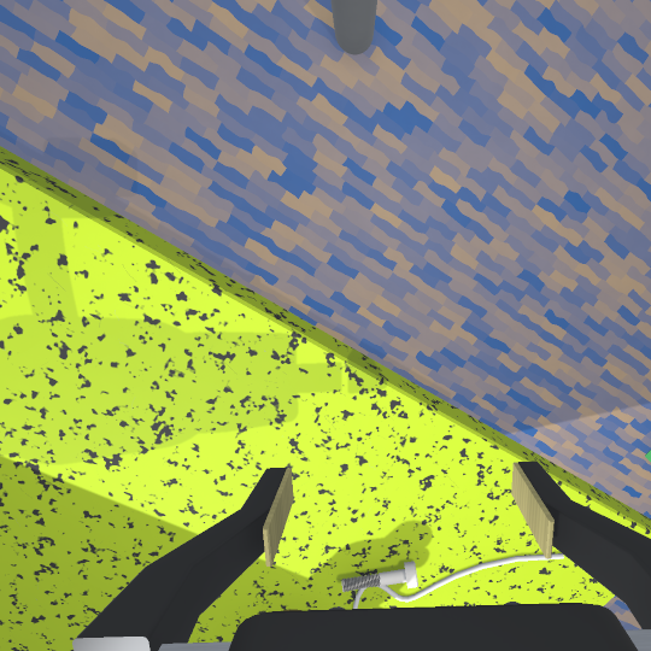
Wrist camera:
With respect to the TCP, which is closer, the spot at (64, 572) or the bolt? the bolt
